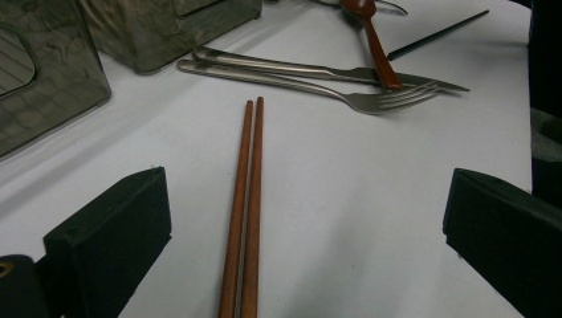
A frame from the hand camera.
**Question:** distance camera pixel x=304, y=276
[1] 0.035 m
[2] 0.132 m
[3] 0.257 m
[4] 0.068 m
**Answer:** 2

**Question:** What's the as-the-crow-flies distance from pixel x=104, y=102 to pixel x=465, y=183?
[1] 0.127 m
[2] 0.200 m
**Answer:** 2

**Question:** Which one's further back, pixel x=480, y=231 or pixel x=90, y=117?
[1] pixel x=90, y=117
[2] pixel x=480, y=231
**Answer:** 1

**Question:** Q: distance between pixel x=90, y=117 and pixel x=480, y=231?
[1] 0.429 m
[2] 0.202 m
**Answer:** 2

